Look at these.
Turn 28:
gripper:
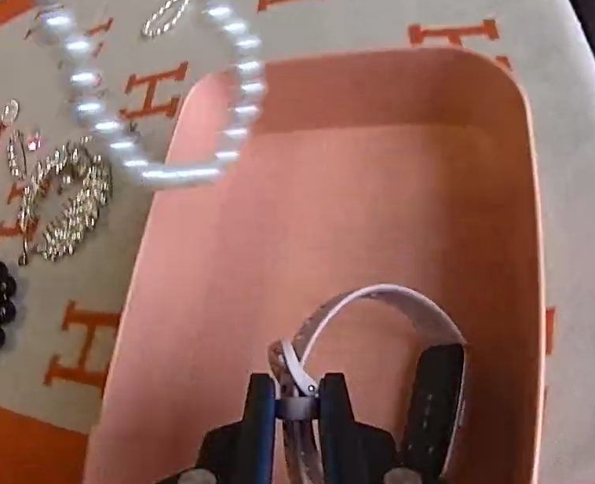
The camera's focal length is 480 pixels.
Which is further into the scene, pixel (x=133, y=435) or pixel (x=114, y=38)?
pixel (x=114, y=38)
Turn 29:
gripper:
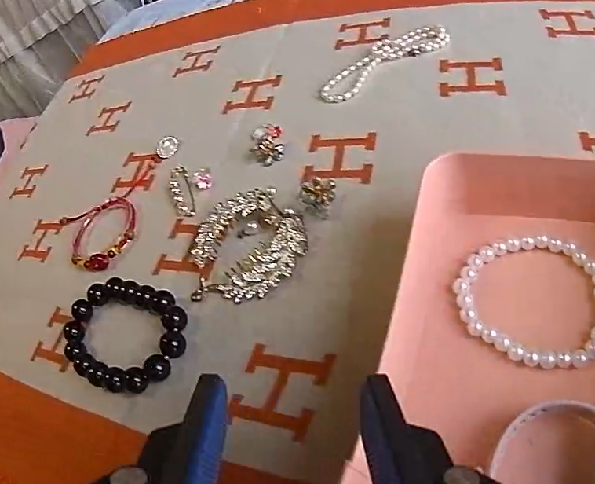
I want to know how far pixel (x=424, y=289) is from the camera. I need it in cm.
It's roughly 21cm from the lens.
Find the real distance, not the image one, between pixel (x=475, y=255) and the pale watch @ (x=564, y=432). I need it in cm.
9cm
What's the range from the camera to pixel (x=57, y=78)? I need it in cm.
It's roughly 150cm from the lens.
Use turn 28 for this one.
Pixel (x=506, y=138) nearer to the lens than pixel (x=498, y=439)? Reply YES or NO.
NO
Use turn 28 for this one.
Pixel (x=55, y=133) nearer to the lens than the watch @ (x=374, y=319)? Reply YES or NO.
NO
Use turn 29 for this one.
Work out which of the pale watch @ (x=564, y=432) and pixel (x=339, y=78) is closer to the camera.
Looks like the pale watch @ (x=564, y=432).
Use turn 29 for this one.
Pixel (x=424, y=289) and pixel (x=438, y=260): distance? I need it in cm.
About 2cm.
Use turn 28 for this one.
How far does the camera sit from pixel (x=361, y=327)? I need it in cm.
It's 17cm away.
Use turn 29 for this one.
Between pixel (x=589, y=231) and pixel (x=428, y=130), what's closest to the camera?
It's pixel (x=589, y=231).
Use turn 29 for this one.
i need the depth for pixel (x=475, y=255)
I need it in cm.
22cm or so.
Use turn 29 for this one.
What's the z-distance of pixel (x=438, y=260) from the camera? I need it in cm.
Roughly 23cm.
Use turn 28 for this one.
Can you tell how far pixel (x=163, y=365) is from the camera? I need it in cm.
Estimated at 17cm.
